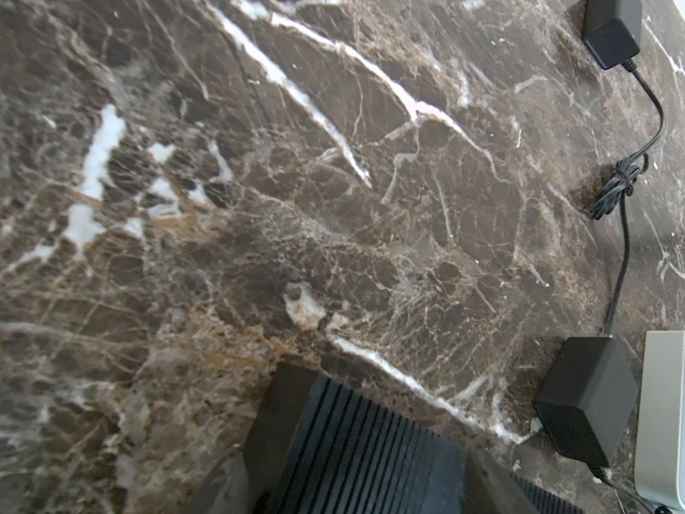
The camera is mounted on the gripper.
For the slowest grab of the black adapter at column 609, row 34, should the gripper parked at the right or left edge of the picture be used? Left.
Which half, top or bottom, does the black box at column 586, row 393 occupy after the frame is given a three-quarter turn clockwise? Top.
